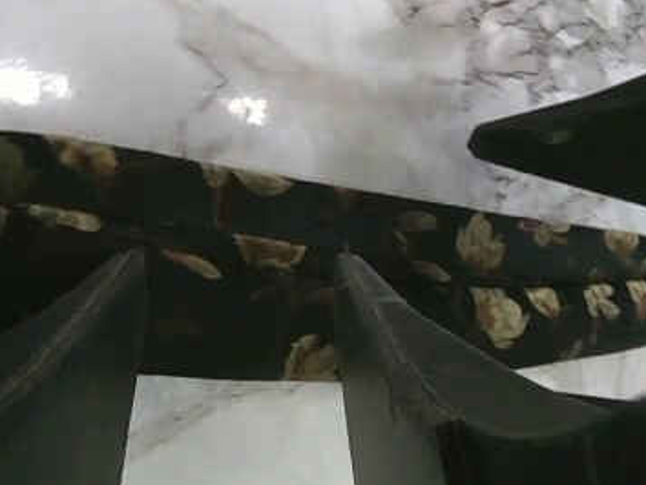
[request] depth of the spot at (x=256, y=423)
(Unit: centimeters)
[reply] 21.3 centimeters
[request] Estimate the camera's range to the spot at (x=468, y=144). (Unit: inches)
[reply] 9.7 inches
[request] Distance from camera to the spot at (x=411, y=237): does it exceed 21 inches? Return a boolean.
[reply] false
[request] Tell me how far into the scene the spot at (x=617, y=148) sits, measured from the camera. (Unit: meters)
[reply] 0.223 meters
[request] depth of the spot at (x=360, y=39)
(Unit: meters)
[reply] 0.223 meters
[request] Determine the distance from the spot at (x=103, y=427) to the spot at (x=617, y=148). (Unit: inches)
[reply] 6.9 inches
